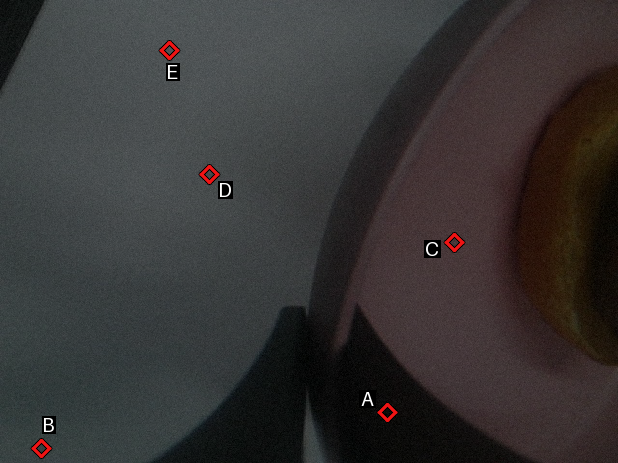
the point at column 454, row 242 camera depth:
13 centimeters.
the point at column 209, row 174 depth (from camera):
21 centimeters.
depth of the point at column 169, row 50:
19 centimeters.
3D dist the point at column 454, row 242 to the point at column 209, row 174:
12 centimeters.
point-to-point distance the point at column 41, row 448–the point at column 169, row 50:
19 centimeters.
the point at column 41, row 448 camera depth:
22 centimeters.
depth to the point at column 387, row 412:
7 centimeters.
